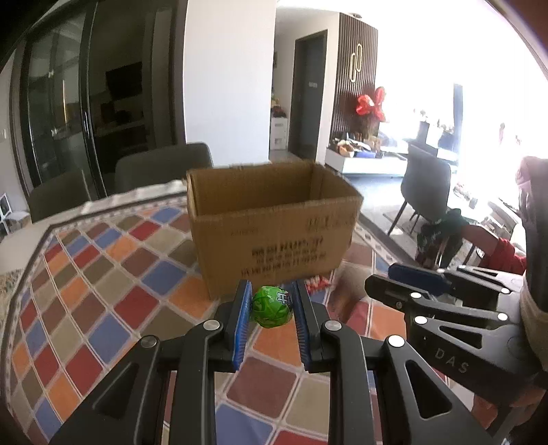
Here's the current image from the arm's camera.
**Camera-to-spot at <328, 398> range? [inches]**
7.4 inches

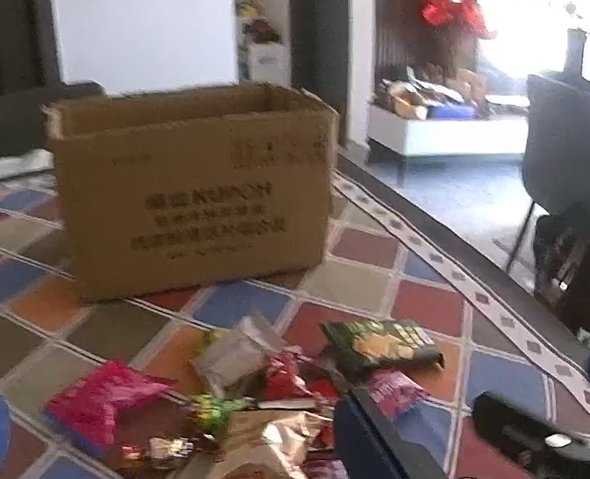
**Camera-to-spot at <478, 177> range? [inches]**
112.0 inches

